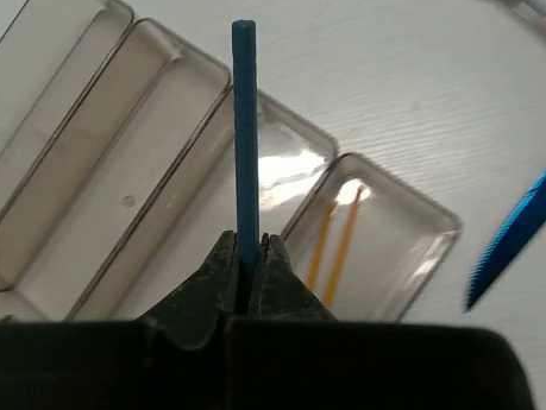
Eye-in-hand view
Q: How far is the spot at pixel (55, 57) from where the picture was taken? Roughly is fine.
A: 36 centimetres
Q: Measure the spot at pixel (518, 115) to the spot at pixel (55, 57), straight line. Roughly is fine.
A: 34 centimetres
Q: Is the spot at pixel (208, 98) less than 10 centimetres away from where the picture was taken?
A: No
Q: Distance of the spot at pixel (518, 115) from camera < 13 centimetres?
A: No
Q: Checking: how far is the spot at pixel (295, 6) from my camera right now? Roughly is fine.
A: 34 centimetres
